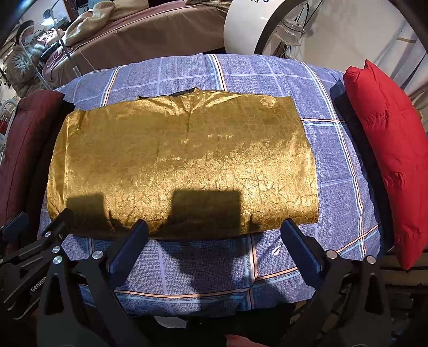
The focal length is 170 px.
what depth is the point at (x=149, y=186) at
20.9 cm or so.
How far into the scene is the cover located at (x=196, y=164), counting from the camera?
It's about 22.1 cm away.
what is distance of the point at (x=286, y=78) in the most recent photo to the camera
It's 37.3 cm away.
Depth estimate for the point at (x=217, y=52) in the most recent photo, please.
I'd say 108.9 cm.
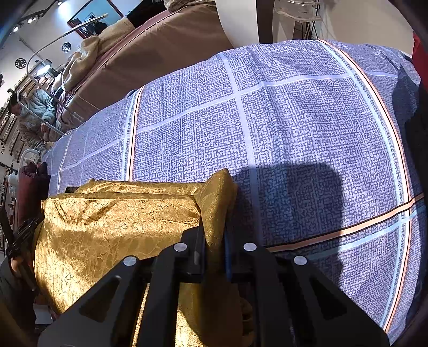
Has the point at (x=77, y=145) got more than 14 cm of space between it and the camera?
yes
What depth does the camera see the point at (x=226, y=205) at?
It's about 10.9 cm away.
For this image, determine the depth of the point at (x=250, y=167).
13.9 cm, roughly.
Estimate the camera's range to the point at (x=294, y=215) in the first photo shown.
22.1 cm, roughly.
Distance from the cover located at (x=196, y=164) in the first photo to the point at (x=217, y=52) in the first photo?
I get 131.3 cm.
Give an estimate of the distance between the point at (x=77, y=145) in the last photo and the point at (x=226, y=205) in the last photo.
approx 38.4 cm
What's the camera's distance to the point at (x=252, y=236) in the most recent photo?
It's 12.3 cm away.
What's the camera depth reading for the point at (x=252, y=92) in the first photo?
Maybe 35.6 cm.
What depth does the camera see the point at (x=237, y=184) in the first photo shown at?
About 21.7 cm.
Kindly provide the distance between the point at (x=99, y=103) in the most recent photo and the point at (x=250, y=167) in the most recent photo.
Around 110.8 cm, point to point.
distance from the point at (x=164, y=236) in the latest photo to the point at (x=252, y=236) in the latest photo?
It comes to 7.5 cm.
